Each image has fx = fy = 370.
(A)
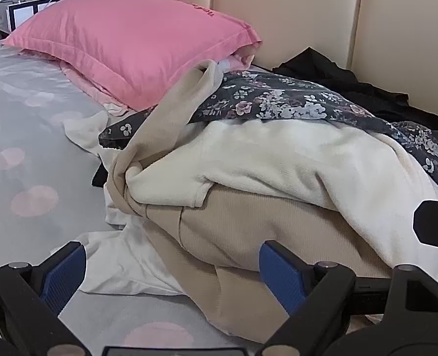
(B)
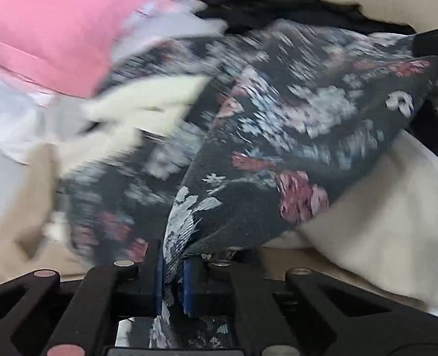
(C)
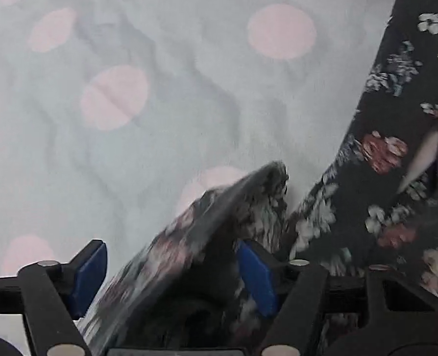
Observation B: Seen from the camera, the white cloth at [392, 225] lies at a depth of 23.3 cm.
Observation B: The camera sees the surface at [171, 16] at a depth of 75.8 cm.
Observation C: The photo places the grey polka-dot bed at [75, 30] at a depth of 37.0 cm.
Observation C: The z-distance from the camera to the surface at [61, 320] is 6.9 cm.
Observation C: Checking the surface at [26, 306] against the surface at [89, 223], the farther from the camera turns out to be the surface at [89, 223].
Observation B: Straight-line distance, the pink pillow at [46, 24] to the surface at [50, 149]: 32.6 cm.
